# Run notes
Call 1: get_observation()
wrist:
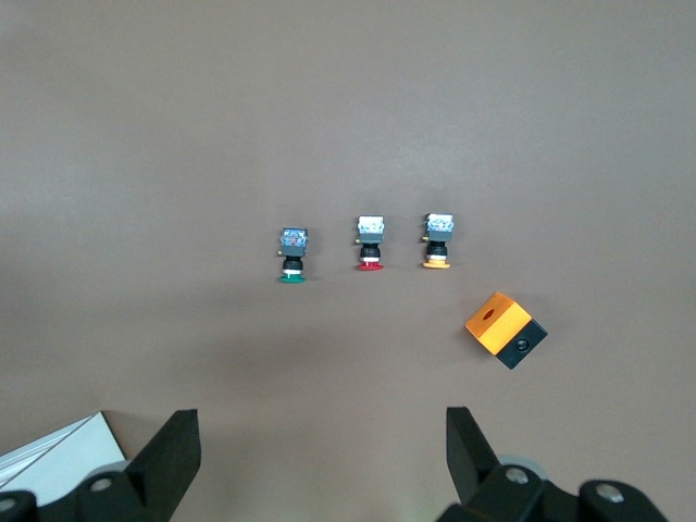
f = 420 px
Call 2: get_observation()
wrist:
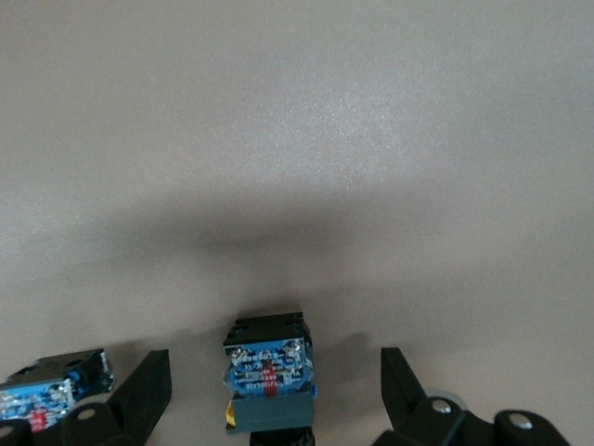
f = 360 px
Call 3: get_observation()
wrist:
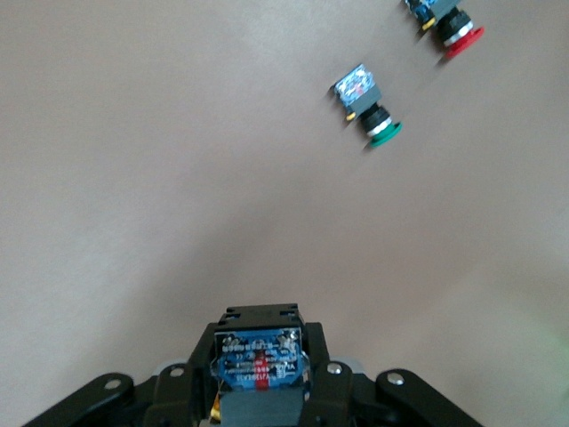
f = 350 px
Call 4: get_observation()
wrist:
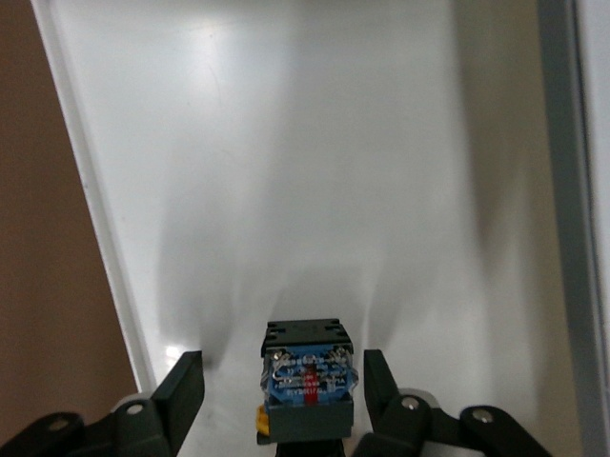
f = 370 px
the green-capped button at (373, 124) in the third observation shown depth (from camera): 14 inches
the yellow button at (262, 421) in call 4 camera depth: 5 inches
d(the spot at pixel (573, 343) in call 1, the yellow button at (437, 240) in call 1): 11 inches
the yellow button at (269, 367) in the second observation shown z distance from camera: 6 inches
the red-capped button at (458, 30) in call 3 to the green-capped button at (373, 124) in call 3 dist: 5 inches
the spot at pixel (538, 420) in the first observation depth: 26 inches
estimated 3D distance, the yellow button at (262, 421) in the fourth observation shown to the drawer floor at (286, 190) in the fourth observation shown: 4 inches
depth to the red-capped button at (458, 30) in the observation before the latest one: 13 inches
